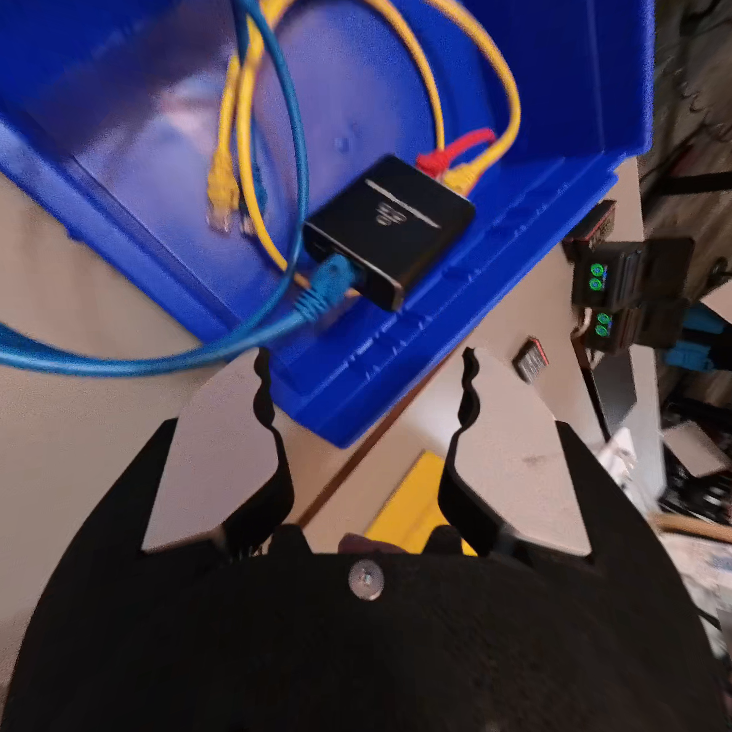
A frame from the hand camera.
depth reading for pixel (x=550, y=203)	8.3 inches
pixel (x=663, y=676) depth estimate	1.7 inches
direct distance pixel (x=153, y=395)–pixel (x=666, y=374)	148.6 inches
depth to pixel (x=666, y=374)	107.4 inches
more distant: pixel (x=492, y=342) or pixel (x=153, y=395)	pixel (x=492, y=342)
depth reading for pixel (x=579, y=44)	7.3 inches
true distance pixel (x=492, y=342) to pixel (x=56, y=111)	14.8 inches
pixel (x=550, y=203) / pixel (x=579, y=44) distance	3.4 inches
